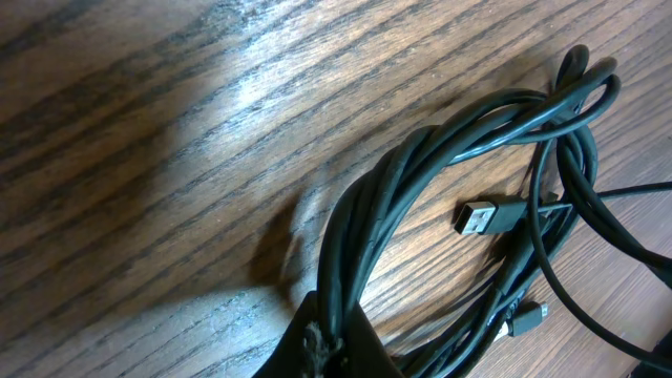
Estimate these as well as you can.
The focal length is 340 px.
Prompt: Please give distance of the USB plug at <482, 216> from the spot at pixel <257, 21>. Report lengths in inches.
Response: 4.0 in

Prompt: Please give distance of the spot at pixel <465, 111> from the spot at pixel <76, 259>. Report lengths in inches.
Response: 4.0 in

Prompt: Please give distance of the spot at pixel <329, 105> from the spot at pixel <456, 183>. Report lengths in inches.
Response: 2.4 in

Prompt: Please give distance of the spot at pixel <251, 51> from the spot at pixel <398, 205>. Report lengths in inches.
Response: 2.0 in

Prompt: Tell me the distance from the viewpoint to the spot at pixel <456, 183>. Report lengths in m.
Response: 0.124 m

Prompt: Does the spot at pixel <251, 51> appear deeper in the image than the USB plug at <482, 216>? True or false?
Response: False

